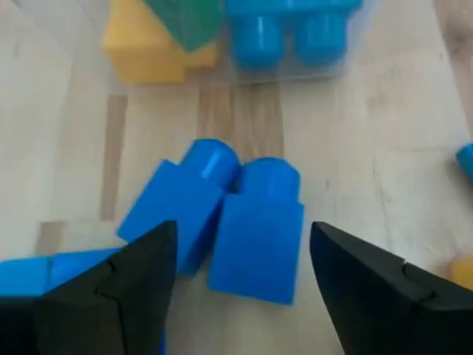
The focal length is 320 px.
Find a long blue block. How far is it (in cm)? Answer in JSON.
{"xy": [264, 19], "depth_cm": 14.9}
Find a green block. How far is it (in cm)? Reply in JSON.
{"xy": [191, 18], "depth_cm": 15.0}
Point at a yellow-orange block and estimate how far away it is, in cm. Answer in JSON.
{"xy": [150, 59], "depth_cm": 16.9}
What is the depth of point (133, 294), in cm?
6.5
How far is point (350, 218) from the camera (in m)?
0.147
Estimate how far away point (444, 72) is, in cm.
16.2
